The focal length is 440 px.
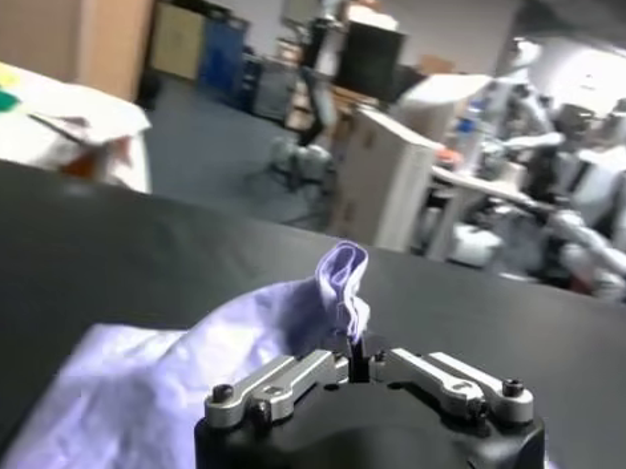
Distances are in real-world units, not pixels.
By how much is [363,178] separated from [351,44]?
0.90m

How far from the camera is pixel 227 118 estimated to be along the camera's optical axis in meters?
5.46

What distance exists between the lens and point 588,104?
5682 mm

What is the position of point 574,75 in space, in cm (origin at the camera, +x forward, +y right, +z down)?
(563.0, 350.7, -213.4)

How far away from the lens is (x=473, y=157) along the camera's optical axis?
4.829 feet

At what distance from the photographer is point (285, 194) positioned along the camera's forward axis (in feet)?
11.23

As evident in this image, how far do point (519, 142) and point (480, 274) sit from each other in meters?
2.30

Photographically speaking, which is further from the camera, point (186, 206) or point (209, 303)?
point (186, 206)

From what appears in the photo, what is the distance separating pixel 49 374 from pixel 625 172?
83.68 inches

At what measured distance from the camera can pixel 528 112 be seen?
2.55 meters

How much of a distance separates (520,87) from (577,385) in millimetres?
2501

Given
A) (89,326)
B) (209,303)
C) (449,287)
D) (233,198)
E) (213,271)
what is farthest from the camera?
(233,198)

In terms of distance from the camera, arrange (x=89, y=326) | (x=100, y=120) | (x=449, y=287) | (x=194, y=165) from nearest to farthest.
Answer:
(x=89, y=326) < (x=449, y=287) < (x=100, y=120) < (x=194, y=165)

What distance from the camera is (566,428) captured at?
1.269ft

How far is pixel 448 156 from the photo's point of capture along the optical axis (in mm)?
1585

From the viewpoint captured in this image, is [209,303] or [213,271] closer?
[209,303]

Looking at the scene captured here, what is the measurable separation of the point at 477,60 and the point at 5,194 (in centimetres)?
645.4

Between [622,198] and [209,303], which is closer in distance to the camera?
[209,303]

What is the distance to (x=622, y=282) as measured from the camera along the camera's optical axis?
194.4 cm

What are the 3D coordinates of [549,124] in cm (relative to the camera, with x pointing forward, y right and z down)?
(255.7, 143.3, -66.7)

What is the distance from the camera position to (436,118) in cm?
247.3

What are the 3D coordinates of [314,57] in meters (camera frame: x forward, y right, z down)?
(2.965, 0.013, -1.195)

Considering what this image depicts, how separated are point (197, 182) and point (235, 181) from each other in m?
0.36
